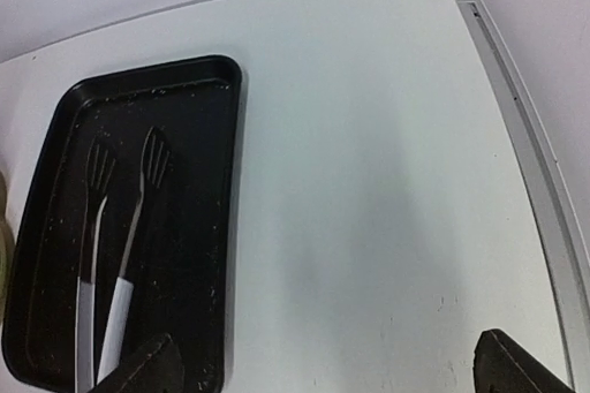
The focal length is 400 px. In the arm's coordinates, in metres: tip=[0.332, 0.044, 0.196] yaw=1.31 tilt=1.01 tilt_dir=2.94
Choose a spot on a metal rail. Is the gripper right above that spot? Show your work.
Metal rail: pixel (535, 180)
Where the gripper would land: (357, 368)
Error right in the picture ≈ 0.168 m
Error up in the picture ≈ 0.144 m
Picture right, in the arm's axes = (cos(yaw), sin(yaw)) = (cos(1.31), sin(1.31)) = (0.258, 0.966)
Picture up, in the arm's axes = (-sin(yaw), cos(yaw)) = (-0.966, 0.258)
Move = error right × picture right + error up × picture up = 0.168 × (0.258, 0.966) + 0.144 × (-0.966, 0.258) = (-0.096, 0.199) m
Target = tip + move = (0.332, 0.044) + (-0.096, 0.199) = (0.236, 0.243) m
Length of the move = √((-0.096)² + 0.199²) = 0.221 m
Lined up (within 0.02 m)? 0.221 ≥ 0.02, so no
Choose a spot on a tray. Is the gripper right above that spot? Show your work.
Tray: pixel (206, 226)
Where the gripper would land: (357, 368)
Error right in the picture ≈ -0.126 m
Error up in the picture ≈ 0.118 m
Picture right, in the arm's axes = (cos(yaw), sin(yaw)) = (cos(1.31), sin(1.31)) = (0.258, 0.966)
Picture up, in the arm's axes = (-sin(yaw), cos(yaw)) = (-0.966, 0.258)
Move = error right × picture right + error up × picture up = -0.126 × (0.258, 0.966) + 0.118 × (-0.966, 0.258) = (-0.146, -0.091) m
Target = tip + move = (0.332, 0.044) + (-0.146, -0.091) = (0.186, -0.047) m
Length of the move = √((-0.146)² + (-0.091)²) = 0.172 m
Lined up (within 0.02 m)? 0.172 ≥ 0.02, so no
